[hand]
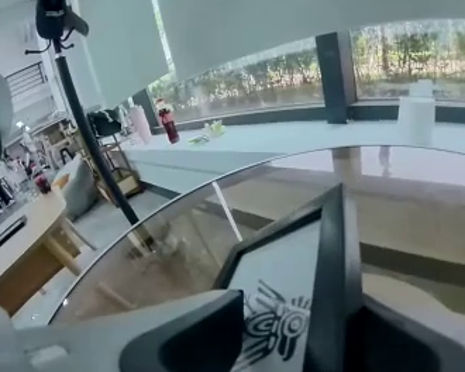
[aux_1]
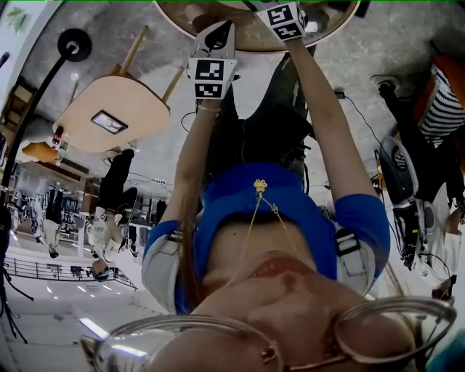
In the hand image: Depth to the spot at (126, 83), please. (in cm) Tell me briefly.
Its depth is about 181.8 centimeters.

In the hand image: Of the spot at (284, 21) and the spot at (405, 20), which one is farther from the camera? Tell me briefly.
Probably the spot at (284, 21).

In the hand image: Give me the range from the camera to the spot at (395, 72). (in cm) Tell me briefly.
Its depth is about 58.1 centimeters.

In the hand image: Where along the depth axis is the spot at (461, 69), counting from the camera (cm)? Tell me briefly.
Its depth is about 39.5 centimeters.

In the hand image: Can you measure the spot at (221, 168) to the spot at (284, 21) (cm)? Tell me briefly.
60.4 centimeters or so.

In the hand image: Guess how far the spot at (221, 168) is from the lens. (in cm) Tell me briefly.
Maybe 91.1 centimeters.

